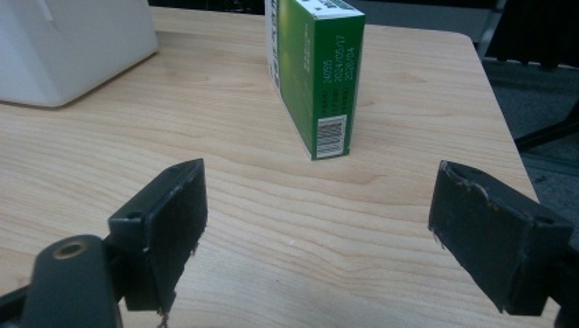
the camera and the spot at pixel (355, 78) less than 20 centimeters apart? Yes
